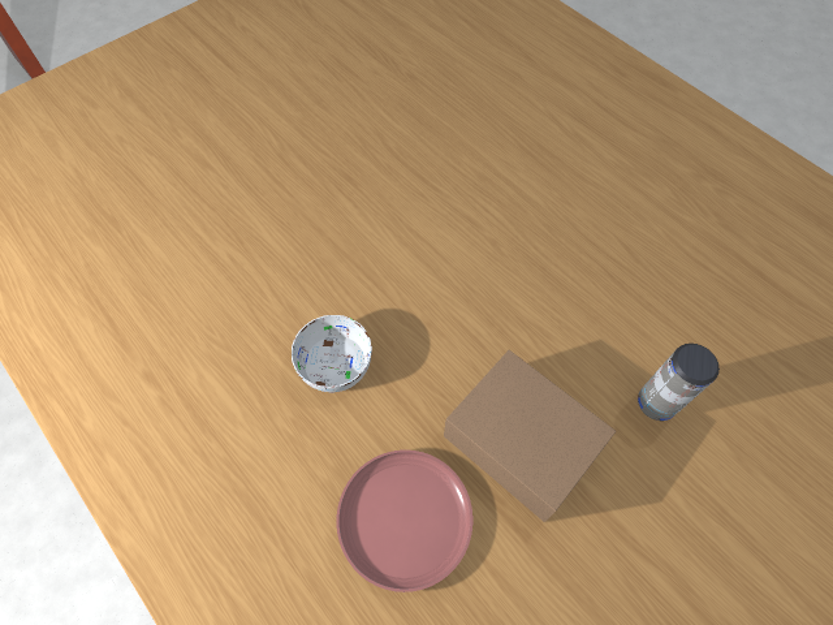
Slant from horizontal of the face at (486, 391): 0 deg
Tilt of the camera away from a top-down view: 29 deg
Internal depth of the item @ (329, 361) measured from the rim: 4.2 cm
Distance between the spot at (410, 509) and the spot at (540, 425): 19.0 cm
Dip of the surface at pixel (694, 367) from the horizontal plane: 0 deg
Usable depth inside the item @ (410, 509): 1.3 cm
